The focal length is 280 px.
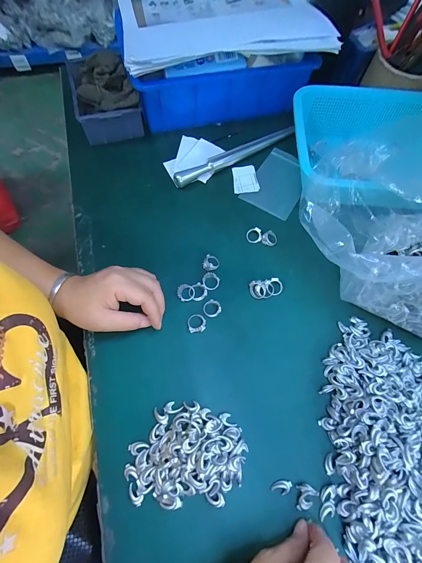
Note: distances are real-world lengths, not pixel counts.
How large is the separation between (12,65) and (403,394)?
2.867 meters

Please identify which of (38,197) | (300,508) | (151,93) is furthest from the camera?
(38,197)

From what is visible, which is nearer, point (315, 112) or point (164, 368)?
point (164, 368)

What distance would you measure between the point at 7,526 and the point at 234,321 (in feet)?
0.829

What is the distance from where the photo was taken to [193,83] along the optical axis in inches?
16.03

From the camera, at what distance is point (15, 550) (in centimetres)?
16.5

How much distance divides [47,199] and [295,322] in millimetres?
1466

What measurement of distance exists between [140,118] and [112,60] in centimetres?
10.8

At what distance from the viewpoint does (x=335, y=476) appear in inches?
11.09

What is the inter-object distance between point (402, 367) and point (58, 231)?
4.997ft

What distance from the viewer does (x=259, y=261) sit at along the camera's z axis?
14.87 inches

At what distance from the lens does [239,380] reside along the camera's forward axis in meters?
0.318

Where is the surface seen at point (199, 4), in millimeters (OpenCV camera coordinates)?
(-19, -435, 433)

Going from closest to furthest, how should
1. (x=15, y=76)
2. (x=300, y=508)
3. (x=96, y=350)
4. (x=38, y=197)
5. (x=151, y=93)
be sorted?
(x=300, y=508) < (x=96, y=350) < (x=151, y=93) < (x=38, y=197) < (x=15, y=76)

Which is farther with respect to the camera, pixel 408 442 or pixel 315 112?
pixel 315 112

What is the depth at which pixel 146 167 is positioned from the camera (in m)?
0.434

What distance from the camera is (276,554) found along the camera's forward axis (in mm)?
229

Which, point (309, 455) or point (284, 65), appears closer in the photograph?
point (309, 455)

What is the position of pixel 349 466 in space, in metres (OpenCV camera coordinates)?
(0.140, 0.187, 0.279)

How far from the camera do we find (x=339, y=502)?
27.3 centimetres

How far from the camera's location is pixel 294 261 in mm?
376

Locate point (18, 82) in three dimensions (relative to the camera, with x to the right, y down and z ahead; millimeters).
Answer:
(-1407, -1456, 2014)

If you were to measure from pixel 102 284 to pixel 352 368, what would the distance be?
289 mm
